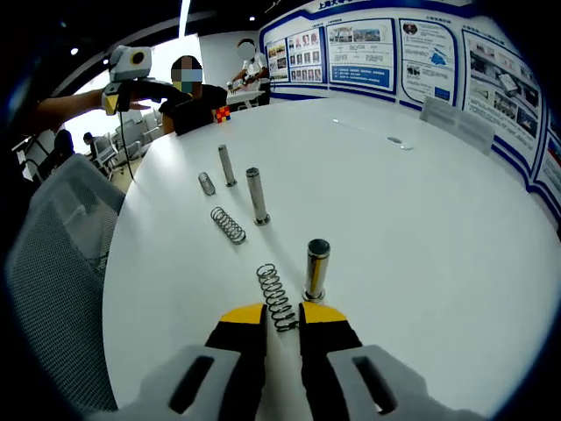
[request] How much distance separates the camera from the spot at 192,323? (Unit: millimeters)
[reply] 112 millimeters.
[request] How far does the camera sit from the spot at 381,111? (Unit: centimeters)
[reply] 66.3 centimeters.
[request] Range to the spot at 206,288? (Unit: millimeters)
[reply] 136 millimeters.
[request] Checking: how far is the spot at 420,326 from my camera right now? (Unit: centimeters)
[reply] 9.2 centimeters.
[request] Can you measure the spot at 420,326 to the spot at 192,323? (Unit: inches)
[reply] 6.8 inches.
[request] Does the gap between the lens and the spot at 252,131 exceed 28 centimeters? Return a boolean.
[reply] True
